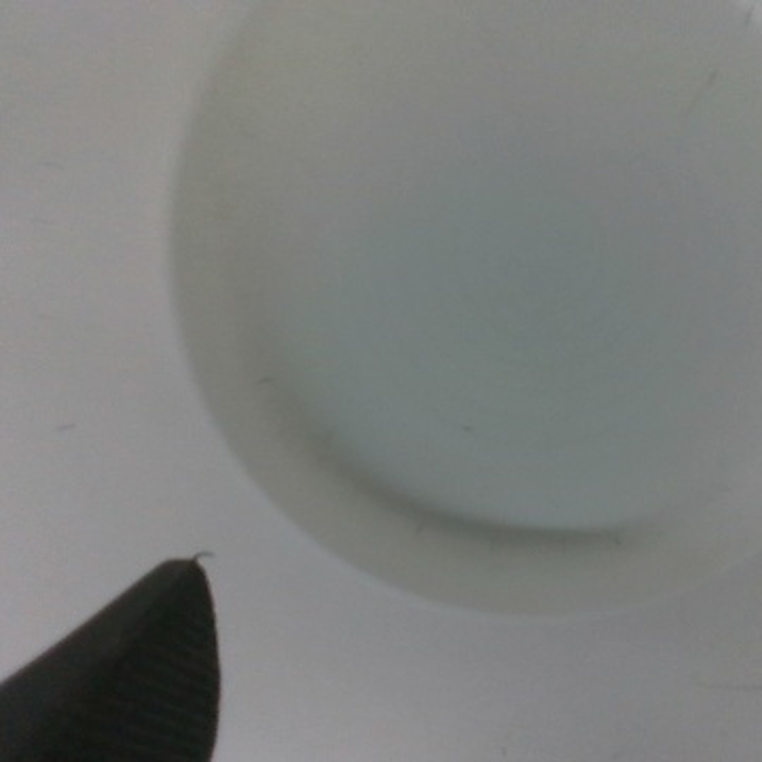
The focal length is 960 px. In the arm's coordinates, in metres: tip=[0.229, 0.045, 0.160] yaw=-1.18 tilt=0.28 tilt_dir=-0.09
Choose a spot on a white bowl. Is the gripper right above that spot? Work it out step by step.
White bowl: pixel (551, 297)
Going straight down, the gripper lands at: (424, 440)
Gap right in the image ≈ 0.035 m
Gap up in the image ≈ 0.037 m
Image right, in the arm's axes = (cos(yaw), sin(yaw)) = (cos(-1.18), sin(-1.18)) = (0.381, -0.925)
Image up, in the arm's axes = (-sin(yaw), cos(yaw)) = (0.925, 0.381)
Move = gap right * image right + gap up * image up = 0.035 * (0.381, -0.925) + 0.037 * (0.925, 0.381) = (0.048, -0.018) m
New position = tip + move = (0.229, 0.045) + (0.048, -0.018) = (0.277, 0.027) m
Distance to move = sqrt(0.048^2 + (-0.018)^2) = 0.051 m
Lined up (within 0.02 m)? 0.051 >= 0.02, so no
